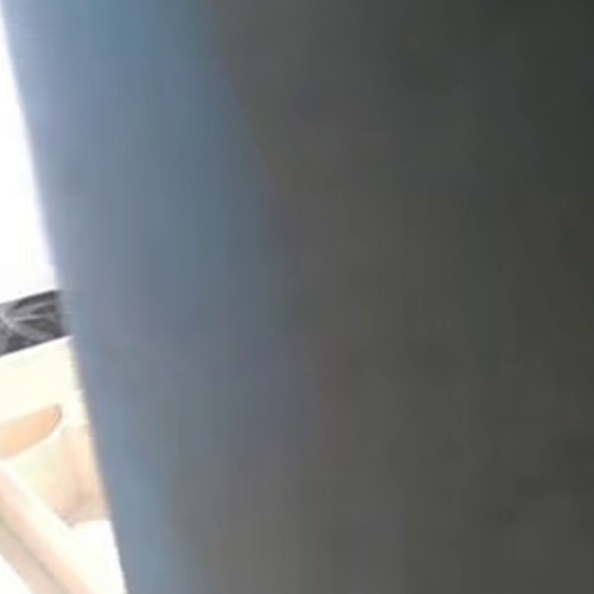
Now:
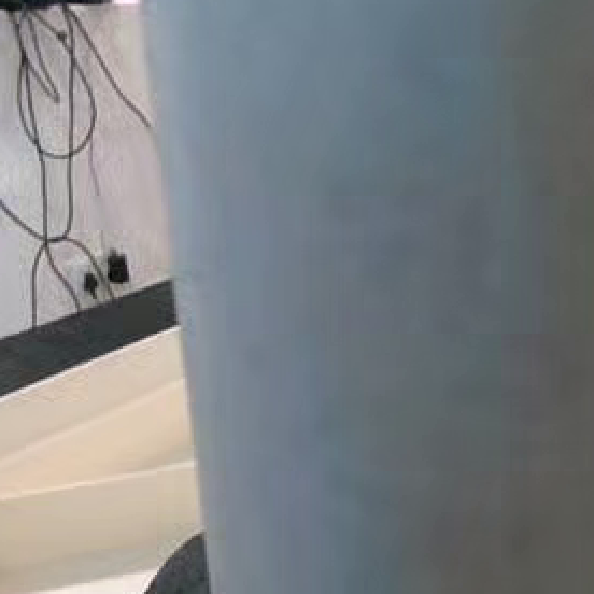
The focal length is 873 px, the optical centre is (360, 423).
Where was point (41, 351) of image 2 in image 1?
hidden
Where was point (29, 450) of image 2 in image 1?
hidden
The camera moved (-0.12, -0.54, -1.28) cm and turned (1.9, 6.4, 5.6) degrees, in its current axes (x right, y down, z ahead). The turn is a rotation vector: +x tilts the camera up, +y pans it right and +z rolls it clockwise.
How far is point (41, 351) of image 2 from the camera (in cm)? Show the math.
Match in image 1: hidden, so can't triangulate
Estimated depth: about 49.0 cm
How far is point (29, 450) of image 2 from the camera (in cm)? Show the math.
Match in image 1: hidden, so can't triangulate
Estimated depth: about 35.6 cm
